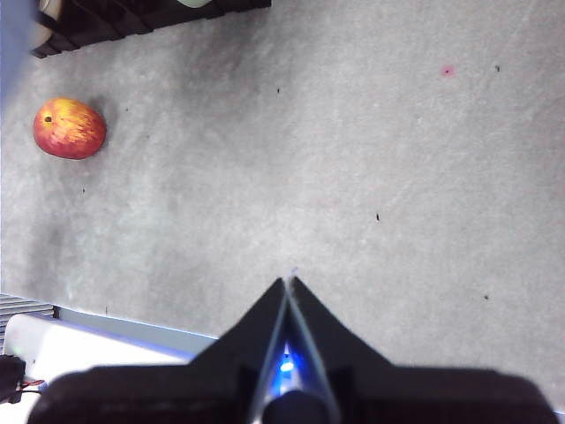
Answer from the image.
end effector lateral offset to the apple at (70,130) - left: 25.4 cm
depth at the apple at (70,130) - 46.5 cm
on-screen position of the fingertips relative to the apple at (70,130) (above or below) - below
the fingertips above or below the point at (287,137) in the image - below
